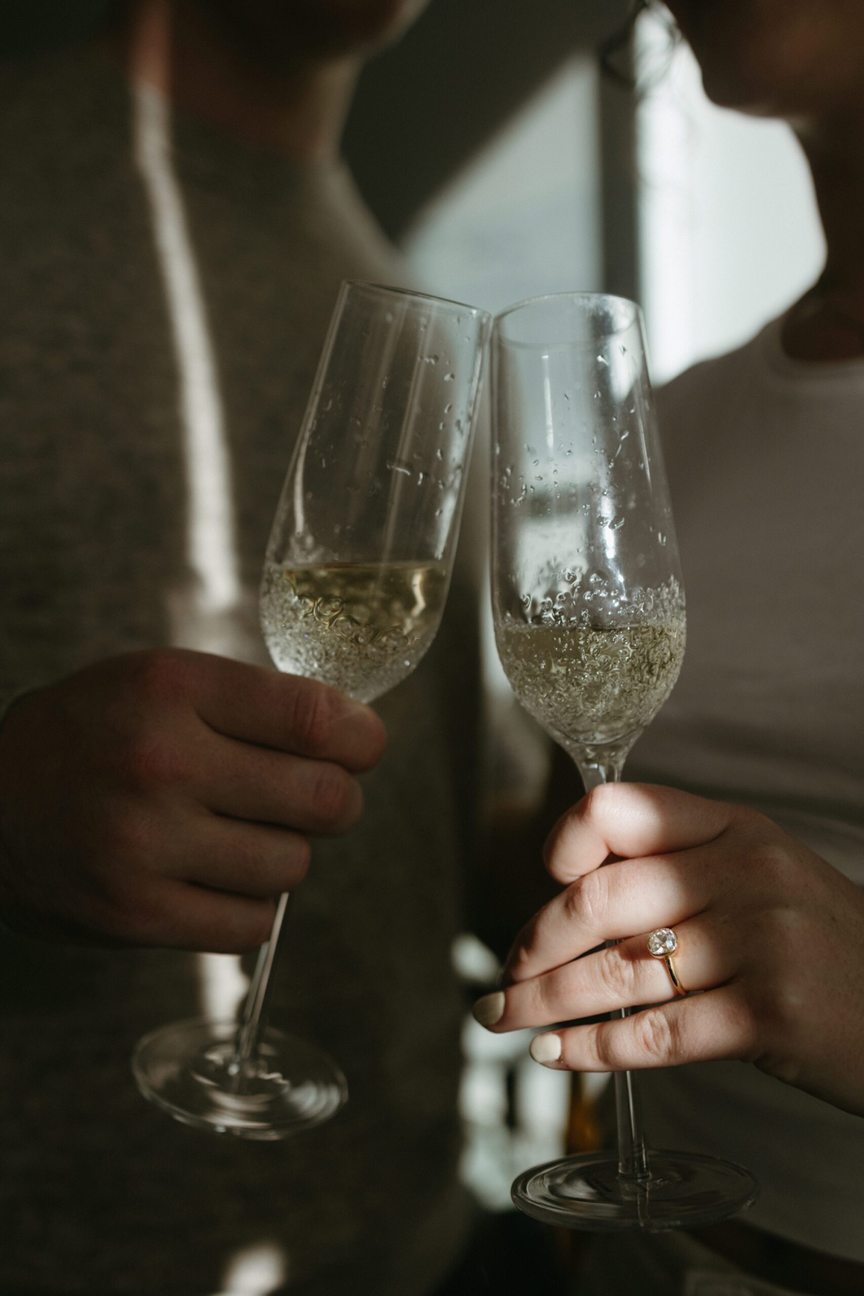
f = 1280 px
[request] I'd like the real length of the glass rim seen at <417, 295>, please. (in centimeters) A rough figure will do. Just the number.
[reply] 4
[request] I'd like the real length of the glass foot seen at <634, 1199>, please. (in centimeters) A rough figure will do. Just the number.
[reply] 6
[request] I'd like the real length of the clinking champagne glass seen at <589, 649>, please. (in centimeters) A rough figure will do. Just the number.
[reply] 24
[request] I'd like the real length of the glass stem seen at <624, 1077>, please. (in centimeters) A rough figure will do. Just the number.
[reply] 10
